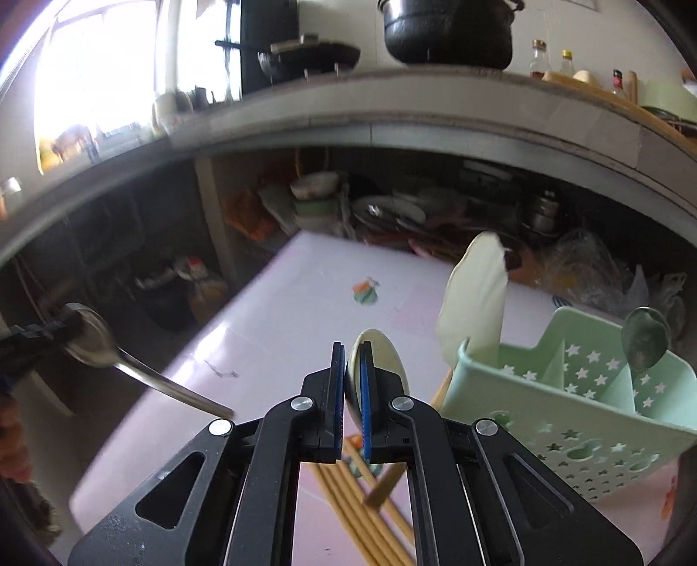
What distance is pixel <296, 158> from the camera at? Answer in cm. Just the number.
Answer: 90.7
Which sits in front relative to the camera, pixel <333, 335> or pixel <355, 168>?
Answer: pixel <333, 335>
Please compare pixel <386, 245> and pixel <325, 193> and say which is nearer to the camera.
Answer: pixel <386, 245>
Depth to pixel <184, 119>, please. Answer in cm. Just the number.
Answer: 74.1
